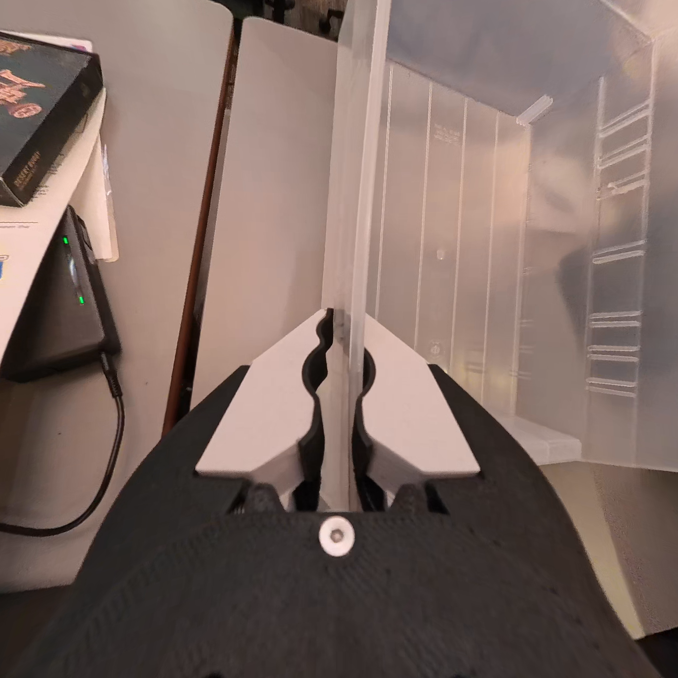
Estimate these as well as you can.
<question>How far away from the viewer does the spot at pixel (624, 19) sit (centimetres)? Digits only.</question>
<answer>18.7</answer>
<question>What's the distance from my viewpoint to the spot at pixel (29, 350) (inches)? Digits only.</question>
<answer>7.0</answer>
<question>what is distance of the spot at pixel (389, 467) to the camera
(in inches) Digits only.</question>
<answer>2.6</answer>
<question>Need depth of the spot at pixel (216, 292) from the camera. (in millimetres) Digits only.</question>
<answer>250</answer>
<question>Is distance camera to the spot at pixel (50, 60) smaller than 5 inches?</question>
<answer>no</answer>
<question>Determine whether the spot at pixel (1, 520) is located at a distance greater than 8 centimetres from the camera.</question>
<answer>yes</answer>
